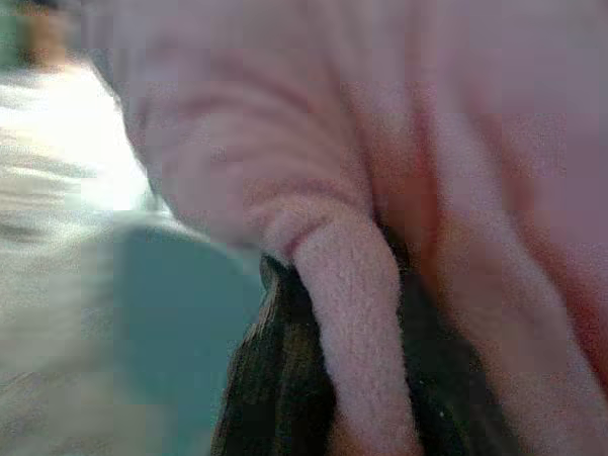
Which of the two, the spot at (366,182) or the spot at (41,310), is further from the camera? The spot at (41,310)
Straight-line distance, the spot at (366,182) to the spot at (500,365)? 42 mm
Tell me the distance from the camera to the spot at (500,365). 66 mm
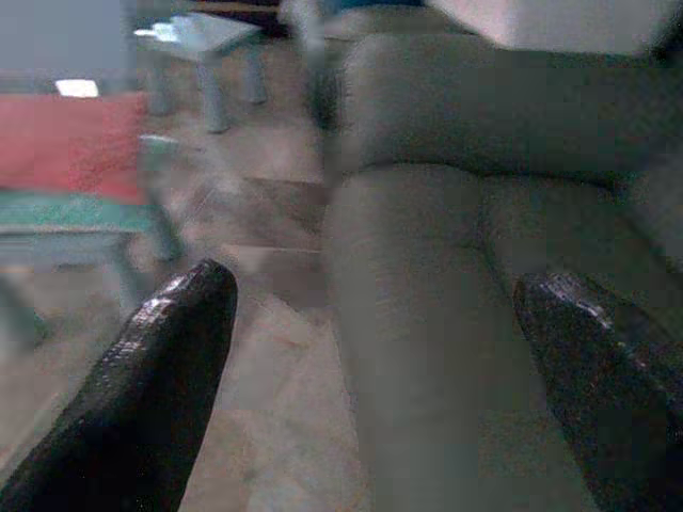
Which of the two, the spot at (583,166) or the spot at (370,398), is further from the camera? The spot at (583,166)
Straight-line distance, the spot at (615,314) to the spot at (278,373)? 916 mm
Tell me the distance from the camera to the spot at (278,373). 936 mm
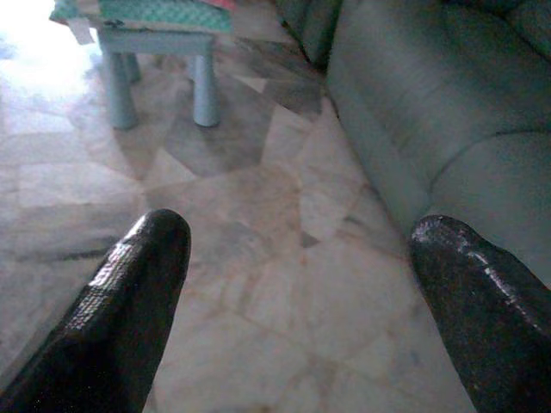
Which of the two, the spot at (204,331) or the spot at (252,191), is further from the camera? The spot at (252,191)
Straight-line distance, the spot at (204,331) to the spot at (355,105)? 737 mm
Tell me the distance from the camera to the spot at (225,135). 1162 mm
